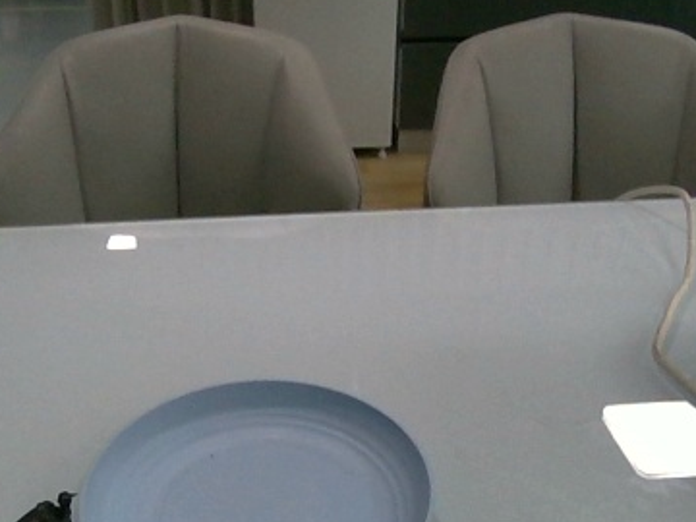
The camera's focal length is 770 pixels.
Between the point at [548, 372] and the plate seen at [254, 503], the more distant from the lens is the point at [548, 372].
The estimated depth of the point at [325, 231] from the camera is 818 mm.
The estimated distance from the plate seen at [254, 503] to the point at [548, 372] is 253 mm.
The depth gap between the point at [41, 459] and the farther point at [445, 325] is 165 mm.
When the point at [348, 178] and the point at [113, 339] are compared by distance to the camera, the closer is the point at [113, 339].
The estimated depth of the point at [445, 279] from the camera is 722 mm.
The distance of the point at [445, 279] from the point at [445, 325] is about 87 mm.
